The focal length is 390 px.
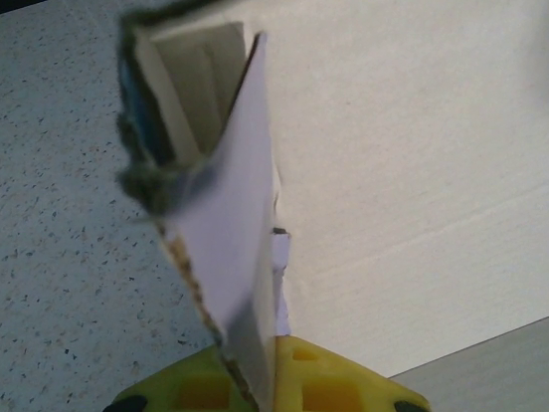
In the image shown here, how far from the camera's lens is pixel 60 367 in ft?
0.532

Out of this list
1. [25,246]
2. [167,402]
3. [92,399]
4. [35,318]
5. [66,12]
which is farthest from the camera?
[66,12]

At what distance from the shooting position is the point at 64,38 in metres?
0.342

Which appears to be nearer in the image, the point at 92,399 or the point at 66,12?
the point at 92,399

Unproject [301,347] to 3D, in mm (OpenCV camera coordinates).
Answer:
(6, 30, 82)

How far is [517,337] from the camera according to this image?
0.134 m

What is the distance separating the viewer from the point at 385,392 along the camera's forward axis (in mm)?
64

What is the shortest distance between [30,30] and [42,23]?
1.3 cm

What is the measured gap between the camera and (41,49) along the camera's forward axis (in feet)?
1.114

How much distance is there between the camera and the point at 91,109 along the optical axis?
0.270 meters

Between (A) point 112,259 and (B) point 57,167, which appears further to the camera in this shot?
(B) point 57,167

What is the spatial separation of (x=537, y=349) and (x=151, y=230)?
0.170m

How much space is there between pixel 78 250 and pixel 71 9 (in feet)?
0.970

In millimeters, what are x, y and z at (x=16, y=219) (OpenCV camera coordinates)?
(-151, 8, 220)

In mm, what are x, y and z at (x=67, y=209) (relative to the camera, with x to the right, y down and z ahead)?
(-119, 2, 217)

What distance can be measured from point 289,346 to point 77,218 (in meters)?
0.174

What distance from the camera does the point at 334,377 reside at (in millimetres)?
70

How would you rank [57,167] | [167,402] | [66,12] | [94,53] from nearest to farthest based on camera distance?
[167,402] < [57,167] < [94,53] < [66,12]

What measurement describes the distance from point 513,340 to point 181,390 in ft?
0.396

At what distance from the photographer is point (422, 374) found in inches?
5.23

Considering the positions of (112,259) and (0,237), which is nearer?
(112,259)

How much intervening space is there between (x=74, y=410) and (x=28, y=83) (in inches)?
10.61

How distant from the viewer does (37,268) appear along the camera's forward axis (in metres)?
0.196
